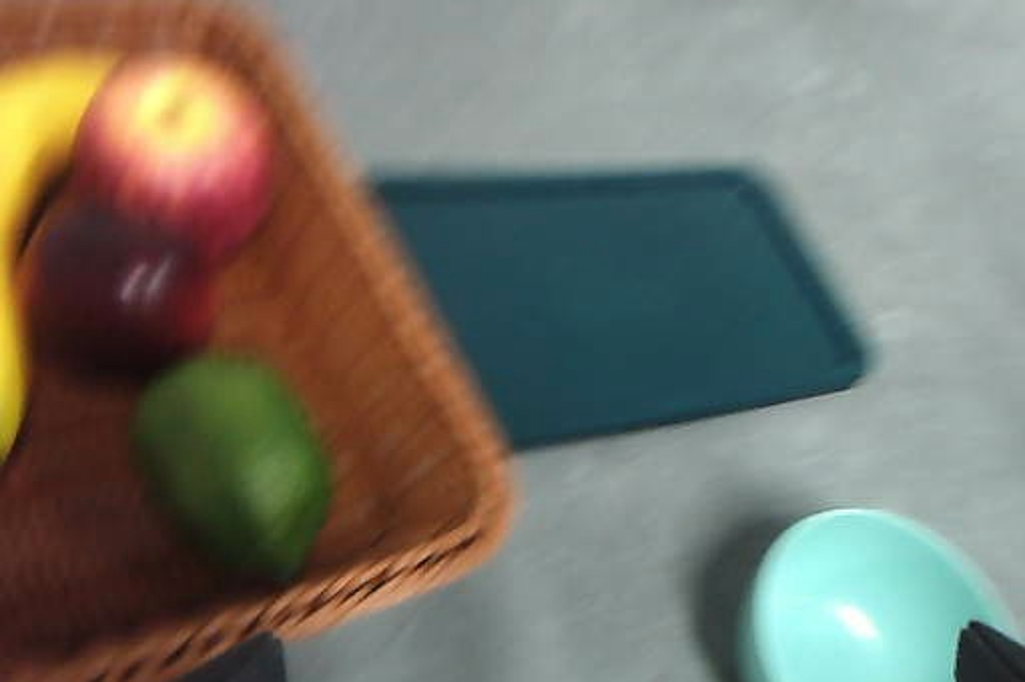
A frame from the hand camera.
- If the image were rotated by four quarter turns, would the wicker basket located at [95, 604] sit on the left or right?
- left
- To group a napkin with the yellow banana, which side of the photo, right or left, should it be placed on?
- left
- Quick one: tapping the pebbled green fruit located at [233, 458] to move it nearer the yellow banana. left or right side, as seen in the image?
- right
